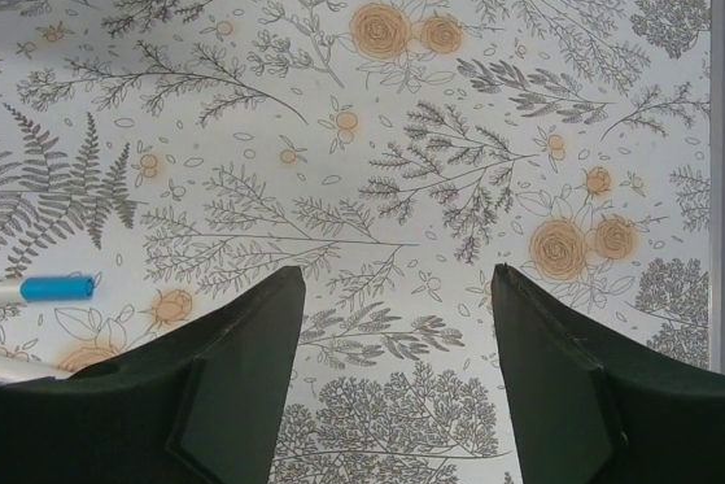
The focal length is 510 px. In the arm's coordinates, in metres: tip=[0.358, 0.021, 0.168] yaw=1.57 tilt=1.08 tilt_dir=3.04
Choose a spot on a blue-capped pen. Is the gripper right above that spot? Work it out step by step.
Blue-capped pen: at (68, 287)
Where the gripper would land: (352, 297)
Error right in the picture ≈ -0.151 m
Error up in the picture ≈ 0.003 m
Picture right, in the arm's axes = (cos(yaw), sin(yaw)) = (cos(1.57), sin(1.57)) = (0.001, 1.000)
Picture up, in the arm's axes = (-sin(yaw), cos(yaw)) = (-1.000, 0.001)
Move = error right × picture right + error up × picture up = -0.151 × (0.001, 1.000) + 0.003 × (-1.000, 0.001) = (-0.003, -0.151) m
Goal = tip + move = (0.358, 0.021) + (-0.003, -0.151) = (0.355, -0.130) m
Length of the move = √((-0.003)² + (-0.151)²) = 0.151 m
Lined up (within 0.02 m)? 0.151 ≥ 0.02, so no
